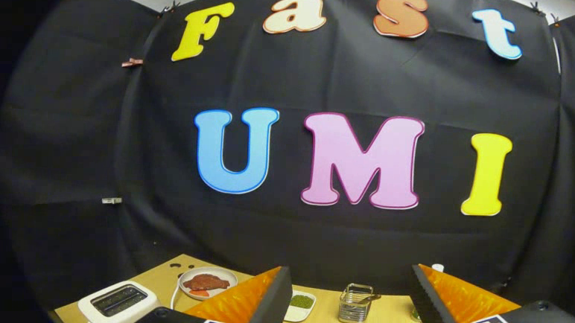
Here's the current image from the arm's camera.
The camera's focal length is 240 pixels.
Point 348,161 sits 73.4cm from the camera.
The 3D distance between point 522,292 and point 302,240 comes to 97.2cm.
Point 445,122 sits 64.9cm from the camera.
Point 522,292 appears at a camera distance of 49.2cm.
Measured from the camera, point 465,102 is 62.7cm away.
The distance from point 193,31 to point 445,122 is 117.8cm.
